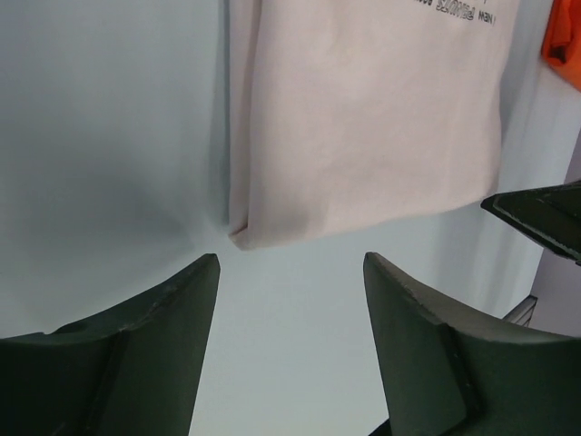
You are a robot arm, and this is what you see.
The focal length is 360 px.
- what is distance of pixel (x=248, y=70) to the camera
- 146 mm or so.
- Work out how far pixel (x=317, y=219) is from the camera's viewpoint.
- Maybe 170 mm.
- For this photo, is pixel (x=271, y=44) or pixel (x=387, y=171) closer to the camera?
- It looks like pixel (x=271, y=44) is nearer.
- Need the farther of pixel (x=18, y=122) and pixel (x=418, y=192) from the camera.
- Pixel (x=418, y=192) is further away.
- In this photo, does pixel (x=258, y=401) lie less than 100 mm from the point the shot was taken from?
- no
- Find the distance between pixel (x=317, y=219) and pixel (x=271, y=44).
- About 78 mm, straight-line.
